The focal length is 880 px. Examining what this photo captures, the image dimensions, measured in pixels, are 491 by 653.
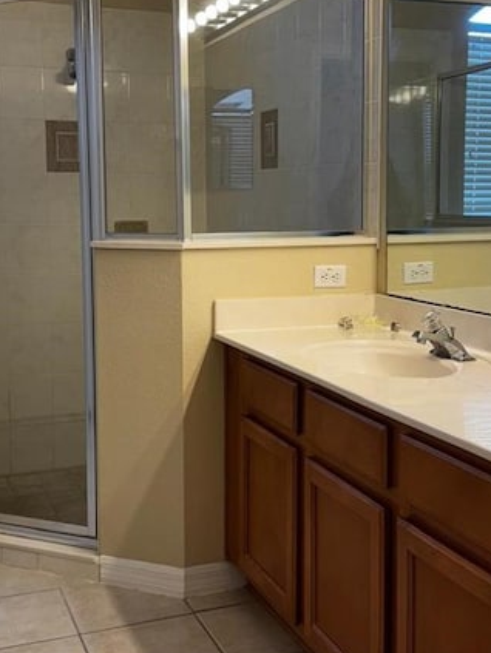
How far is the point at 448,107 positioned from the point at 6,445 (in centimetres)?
206

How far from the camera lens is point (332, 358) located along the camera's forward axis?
2.37m

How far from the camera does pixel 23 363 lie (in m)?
3.43

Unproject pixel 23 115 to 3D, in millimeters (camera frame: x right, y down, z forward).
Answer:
(-850, -814, 3335)

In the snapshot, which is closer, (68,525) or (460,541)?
(460,541)

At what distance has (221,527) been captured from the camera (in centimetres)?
296

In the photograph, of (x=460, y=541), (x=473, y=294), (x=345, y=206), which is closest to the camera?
(x=460, y=541)

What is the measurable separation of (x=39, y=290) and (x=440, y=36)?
1.73m

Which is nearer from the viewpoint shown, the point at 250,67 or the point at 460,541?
the point at 460,541

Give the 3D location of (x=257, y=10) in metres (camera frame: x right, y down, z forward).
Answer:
(0.04, -1.06, 2.87)

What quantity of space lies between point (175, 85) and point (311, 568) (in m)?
1.51

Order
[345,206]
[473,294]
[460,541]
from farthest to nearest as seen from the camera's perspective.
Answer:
[345,206] → [473,294] → [460,541]

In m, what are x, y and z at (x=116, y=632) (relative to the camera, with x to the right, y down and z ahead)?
(-0.38, 0.91, 2.70)

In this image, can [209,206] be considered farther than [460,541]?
Yes

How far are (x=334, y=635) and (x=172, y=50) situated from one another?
1765mm

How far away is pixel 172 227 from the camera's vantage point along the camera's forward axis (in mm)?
2778

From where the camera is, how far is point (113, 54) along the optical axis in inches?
113

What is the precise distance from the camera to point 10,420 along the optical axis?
341 cm

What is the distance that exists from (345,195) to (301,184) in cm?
16

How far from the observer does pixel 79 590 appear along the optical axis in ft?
9.76

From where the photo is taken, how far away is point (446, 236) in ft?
8.36

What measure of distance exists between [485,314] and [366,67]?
0.97 m

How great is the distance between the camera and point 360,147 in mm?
2893
